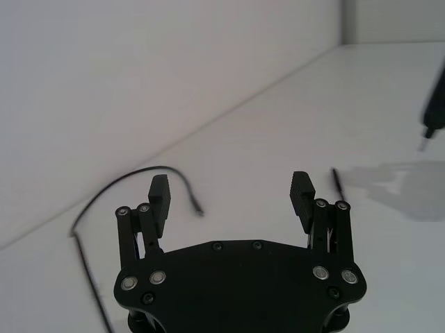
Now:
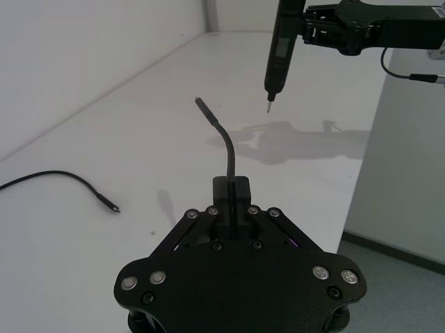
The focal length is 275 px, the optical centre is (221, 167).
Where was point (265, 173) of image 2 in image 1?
[408, 232]
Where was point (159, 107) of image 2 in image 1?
[281, 131]
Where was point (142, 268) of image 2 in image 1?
on the gripper
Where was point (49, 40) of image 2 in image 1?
[187, 66]
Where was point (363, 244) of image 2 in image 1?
out of view
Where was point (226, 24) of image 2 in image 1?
[367, 34]
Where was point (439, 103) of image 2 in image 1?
out of view
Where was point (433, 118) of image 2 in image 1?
out of view
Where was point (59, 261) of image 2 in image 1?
hidden
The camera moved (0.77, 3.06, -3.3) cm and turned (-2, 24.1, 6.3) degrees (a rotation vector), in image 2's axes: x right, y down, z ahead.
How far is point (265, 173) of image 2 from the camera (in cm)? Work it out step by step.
Match in image 1: (408, 232)
Lens distortion: small
With the camera's turn undone = (408, 232) rotated by (2, -24.1, -6.3) degrees = (274, 201)
Shift in y = 201 − 173 = 28 px
Pixels from centre = 201 − 167 = 34 px
Depth = (focal length × move down − pixels from centre × move ahead) ÷ shift = (275 × 3.06 − 34 × (-3.3)) ÷ 28 = (841.5 − (-112.2)) ÷ 28 = 953.7 ÷ 28 = 34.1 cm
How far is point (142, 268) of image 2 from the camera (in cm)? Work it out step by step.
Match in image 1: it moves with the camera, so can't triangulate
Depth by eye ≈ 10.3 cm
